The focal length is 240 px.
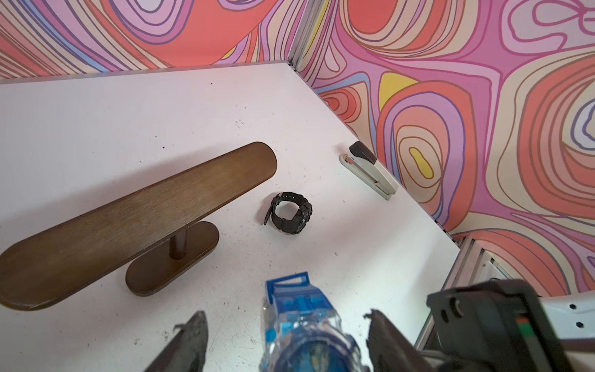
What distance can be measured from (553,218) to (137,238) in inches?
29.67

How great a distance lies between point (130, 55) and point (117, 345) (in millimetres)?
516

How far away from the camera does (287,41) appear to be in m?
0.774

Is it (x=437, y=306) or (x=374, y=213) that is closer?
(x=437, y=306)

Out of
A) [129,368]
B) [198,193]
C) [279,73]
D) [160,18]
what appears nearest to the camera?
[198,193]

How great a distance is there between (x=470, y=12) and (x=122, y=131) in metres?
0.712

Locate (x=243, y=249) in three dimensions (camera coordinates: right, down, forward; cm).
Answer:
(-8.8, 9.5, 37.4)

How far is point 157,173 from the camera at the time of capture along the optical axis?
385 mm

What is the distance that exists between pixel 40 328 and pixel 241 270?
222 millimetres

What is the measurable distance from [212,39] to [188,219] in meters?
0.551

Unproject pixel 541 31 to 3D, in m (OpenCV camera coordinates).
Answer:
(0.436, -0.259, 0.452)

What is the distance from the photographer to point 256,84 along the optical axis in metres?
0.647

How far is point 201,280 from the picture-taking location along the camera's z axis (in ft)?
1.066

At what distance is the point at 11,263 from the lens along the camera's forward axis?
14.2cm

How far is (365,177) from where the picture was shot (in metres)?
0.587

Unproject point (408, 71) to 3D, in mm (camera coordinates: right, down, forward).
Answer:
(279, -271, 621)

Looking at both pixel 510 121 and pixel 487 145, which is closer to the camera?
pixel 510 121

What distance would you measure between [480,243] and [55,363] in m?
0.830

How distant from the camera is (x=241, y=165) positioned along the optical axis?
0.263m

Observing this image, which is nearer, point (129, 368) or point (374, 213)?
point (129, 368)

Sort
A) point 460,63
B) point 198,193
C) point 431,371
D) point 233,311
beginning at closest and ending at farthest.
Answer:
point 431,371, point 198,193, point 233,311, point 460,63

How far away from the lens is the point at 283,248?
0.404 m

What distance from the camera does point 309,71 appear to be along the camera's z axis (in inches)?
32.92
